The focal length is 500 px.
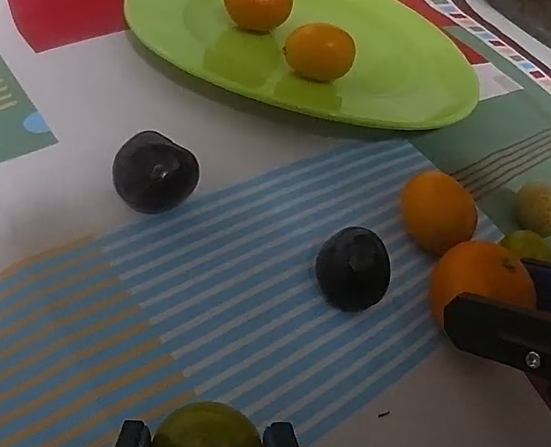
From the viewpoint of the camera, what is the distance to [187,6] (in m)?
0.283

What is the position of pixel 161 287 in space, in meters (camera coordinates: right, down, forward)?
(-0.038, 0.021, 0.160)

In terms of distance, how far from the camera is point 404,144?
0.251 meters

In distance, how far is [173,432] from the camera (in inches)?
4.18

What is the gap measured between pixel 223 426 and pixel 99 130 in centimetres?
14.9

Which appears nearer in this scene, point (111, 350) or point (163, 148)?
point (111, 350)

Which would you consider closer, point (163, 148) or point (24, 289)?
point (24, 289)

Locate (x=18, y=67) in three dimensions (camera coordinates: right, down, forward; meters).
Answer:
(-0.132, -0.089, 0.230)

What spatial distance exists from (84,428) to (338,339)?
0.087 meters

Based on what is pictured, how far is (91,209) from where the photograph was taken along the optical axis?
17.5cm

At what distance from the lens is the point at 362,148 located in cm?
23.8

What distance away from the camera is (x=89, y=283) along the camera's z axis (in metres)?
0.154

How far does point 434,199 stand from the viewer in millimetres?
186

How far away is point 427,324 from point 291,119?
0.389ft

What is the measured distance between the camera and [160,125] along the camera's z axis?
0.710 ft

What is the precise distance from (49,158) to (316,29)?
148 millimetres

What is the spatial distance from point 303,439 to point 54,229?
11.2 centimetres

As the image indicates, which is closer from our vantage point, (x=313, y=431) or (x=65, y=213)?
(x=313, y=431)

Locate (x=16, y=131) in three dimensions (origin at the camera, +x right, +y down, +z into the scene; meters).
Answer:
(-0.113, -0.045, 0.197)

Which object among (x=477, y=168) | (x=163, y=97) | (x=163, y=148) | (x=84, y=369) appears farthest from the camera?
(x=477, y=168)

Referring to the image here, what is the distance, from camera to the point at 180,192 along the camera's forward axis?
6.84 inches

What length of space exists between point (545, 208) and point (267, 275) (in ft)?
0.481

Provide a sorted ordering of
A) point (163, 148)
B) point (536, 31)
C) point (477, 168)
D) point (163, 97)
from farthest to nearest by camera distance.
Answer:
point (536, 31) > point (477, 168) > point (163, 97) > point (163, 148)
